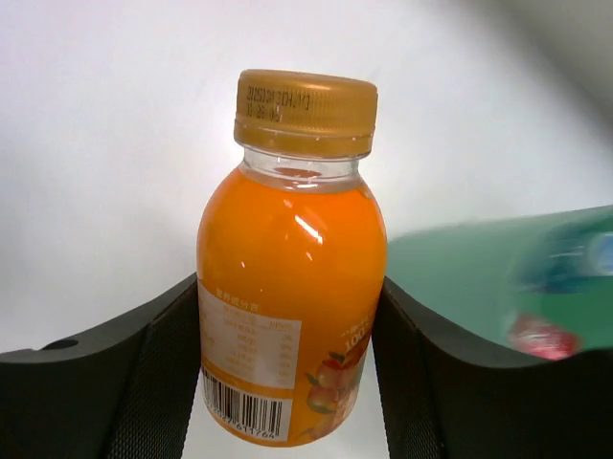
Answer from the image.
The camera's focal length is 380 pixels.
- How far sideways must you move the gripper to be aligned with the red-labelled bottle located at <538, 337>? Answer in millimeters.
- From here, 227 mm right.
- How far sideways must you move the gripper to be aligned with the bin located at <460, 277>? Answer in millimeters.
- From here, 104 mm right.
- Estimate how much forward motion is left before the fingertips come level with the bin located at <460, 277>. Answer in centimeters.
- Approx. 4.9 cm.
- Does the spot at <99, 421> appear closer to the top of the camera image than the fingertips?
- No.
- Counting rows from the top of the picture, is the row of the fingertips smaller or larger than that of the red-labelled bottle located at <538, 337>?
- The row number is smaller for the fingertips.
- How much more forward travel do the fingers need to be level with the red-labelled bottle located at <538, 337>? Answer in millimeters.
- Around 68 mm forward.
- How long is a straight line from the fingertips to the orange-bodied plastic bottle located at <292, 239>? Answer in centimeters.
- It measures 5.9 cm.
